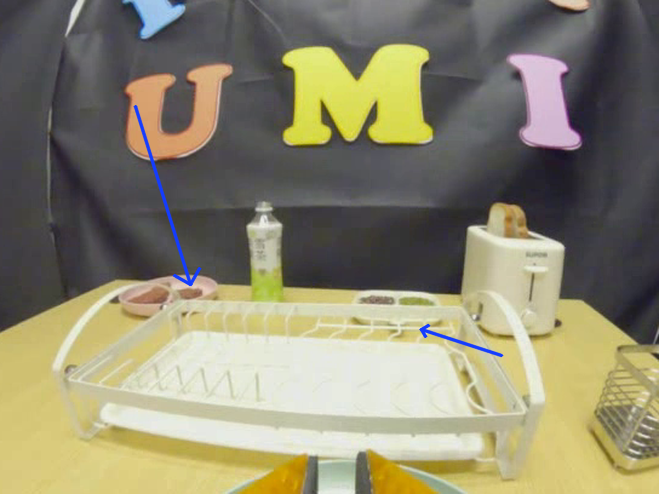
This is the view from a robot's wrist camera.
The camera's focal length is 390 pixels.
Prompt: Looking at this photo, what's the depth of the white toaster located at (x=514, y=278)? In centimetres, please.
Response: 51.9

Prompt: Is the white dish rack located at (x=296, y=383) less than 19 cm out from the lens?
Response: no

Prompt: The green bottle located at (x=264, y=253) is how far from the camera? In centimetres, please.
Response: 64.0

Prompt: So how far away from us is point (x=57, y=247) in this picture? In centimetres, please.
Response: 91.5

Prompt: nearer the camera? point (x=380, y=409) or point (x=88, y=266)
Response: point (x=380, y=409)

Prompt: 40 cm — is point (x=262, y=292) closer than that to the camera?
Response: no

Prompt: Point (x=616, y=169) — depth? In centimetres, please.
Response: 78.6

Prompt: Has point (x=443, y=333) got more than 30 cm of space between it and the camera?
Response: yes

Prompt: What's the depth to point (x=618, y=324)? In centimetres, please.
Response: 82.4

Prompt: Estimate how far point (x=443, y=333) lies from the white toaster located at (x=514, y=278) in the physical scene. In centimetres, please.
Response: 14.1

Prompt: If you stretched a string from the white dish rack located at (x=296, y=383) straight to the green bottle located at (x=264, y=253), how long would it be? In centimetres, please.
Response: 30.1

